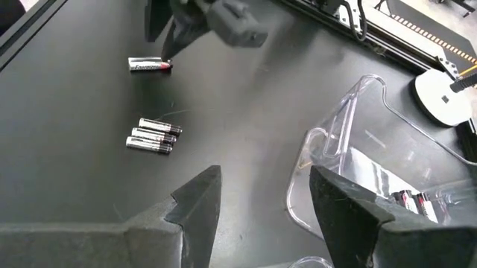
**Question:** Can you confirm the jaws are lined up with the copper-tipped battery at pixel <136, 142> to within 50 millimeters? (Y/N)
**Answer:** N.

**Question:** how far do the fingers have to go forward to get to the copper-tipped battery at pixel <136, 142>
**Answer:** Estimated 13.0 centimeters.

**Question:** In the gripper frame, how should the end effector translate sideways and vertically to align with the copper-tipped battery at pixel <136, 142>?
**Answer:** Shift 11.8 centimeters to the left and 3.8 centimeters down.

